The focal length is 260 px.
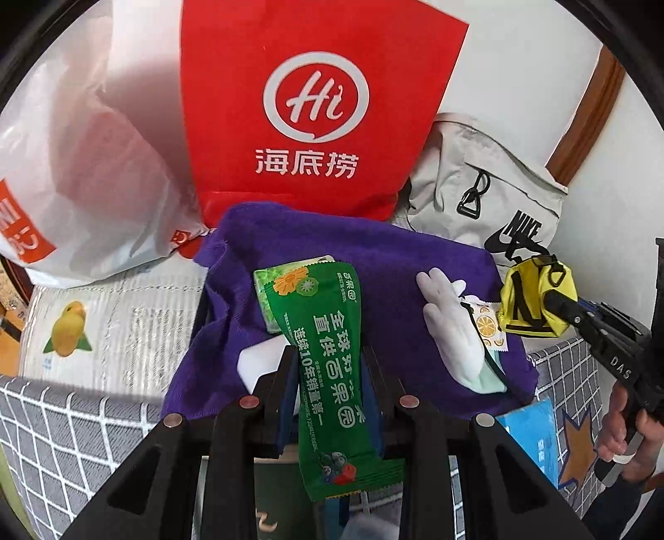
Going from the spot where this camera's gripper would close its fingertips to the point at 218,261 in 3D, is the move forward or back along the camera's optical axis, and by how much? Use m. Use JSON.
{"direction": "forward", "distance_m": 0.065}

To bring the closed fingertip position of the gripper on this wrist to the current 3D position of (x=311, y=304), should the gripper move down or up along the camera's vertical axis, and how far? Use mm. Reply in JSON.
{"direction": "up", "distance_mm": 27}

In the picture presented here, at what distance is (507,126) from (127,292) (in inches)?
24.40

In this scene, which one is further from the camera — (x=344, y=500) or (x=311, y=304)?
(x=344, y=500)

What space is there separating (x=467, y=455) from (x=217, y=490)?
72mm

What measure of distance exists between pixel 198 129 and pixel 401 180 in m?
0.210

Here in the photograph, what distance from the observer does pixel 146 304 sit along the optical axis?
0.671 ft

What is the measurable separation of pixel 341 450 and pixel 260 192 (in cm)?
23.6

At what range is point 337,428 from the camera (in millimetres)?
105

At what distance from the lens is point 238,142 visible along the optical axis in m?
0.189

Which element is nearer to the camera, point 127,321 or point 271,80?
point 271,80

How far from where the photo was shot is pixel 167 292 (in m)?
0.217

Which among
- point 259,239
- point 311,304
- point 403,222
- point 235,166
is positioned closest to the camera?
point 311,304

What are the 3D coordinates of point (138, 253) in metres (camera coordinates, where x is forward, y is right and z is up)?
(0.198, -0.185, 0.034)

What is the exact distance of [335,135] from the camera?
195 millimetres

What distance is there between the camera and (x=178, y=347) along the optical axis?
0.636 feet

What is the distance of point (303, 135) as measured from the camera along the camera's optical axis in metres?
0.192

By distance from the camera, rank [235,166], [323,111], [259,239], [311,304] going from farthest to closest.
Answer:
[259,239], [235,166], [323,111], [311,304]

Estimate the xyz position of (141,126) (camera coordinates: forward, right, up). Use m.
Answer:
(0.164, -0.187, 0.163)

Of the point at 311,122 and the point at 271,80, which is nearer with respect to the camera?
the point at 271,80

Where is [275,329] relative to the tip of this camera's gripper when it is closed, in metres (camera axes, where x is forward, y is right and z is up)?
(0.071, -0.042, 0.002)

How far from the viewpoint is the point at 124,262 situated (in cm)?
19.0

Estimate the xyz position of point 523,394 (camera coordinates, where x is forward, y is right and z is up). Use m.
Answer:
(0.197, 0.211, -0.114)

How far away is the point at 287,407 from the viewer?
3.25 inches

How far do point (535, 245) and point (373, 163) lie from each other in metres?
0.308

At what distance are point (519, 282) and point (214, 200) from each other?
33.0 centimetres

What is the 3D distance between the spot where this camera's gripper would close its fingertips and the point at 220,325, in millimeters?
98
